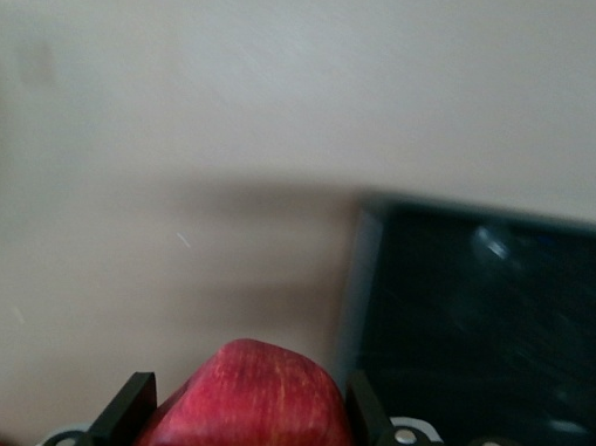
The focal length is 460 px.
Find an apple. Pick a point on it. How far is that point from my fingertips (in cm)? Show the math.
Where the fingertips would meet: pixel (251, 389), depth ~ 16.4 cm
Apple: pixel (257, 424), depth ~ 11.7 cm
Ahead = object depth - fingertip depth = 11.7 - 16.4 = -4.7 cm
Right of the fingertips ~ 0.4 cm
Down from the fingertips ~ -0.9 cm
Total distance = sqrt(ahead**2 + right**2 + down**2) = sqrt((-4.7)**2 + 0.4**2 + (-0.9)**2) = 4.8 cm
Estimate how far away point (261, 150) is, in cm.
32.3
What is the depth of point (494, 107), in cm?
31.4
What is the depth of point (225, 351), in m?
0.14
